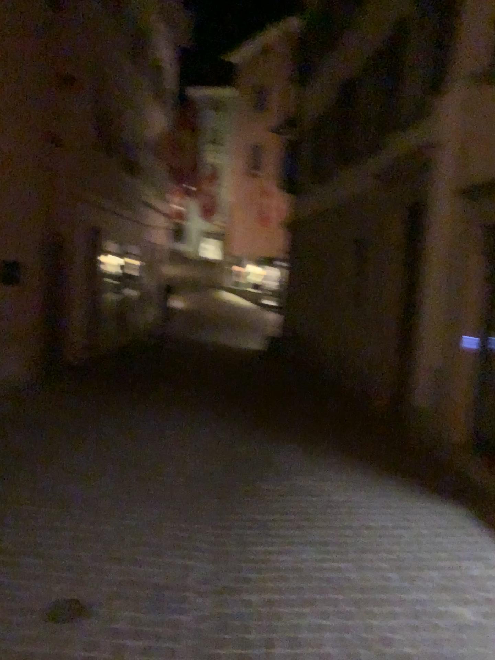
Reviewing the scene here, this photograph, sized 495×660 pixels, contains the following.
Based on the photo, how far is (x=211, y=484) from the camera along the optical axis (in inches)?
171

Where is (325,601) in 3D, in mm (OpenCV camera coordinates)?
(396, 1403, 2791)

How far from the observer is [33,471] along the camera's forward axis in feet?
14.2

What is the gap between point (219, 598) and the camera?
280 cm

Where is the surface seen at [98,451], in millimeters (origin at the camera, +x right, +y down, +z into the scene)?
(-1317, 1139, 4902)

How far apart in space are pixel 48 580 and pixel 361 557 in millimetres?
1726

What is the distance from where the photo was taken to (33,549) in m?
3.16

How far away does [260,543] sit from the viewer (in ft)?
11.1

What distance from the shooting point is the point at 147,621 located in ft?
8.44

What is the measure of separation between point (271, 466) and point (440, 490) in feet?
4.57

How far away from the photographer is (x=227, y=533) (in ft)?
11.5

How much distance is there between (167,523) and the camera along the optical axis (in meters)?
3.62

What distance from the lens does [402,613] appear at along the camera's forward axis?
8.81 feet

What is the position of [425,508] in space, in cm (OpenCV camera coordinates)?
(128, 132, 394)
